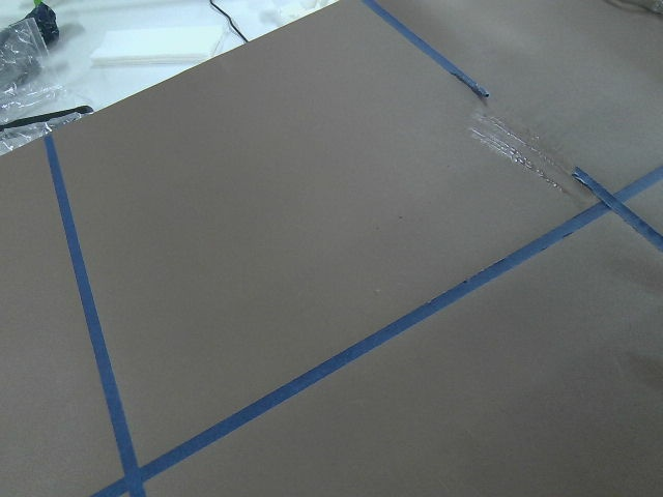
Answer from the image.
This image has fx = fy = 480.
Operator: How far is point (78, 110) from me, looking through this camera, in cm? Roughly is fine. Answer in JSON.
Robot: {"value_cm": 69}
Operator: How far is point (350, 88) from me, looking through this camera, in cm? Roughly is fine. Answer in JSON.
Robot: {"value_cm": 50}
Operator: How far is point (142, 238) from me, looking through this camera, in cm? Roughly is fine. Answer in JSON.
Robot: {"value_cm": 43}
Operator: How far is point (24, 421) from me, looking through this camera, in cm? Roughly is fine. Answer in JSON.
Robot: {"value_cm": 36}
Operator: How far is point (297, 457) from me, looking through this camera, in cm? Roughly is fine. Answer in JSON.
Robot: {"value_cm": 31}
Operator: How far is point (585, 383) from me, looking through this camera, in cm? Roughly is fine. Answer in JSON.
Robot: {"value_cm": 31}
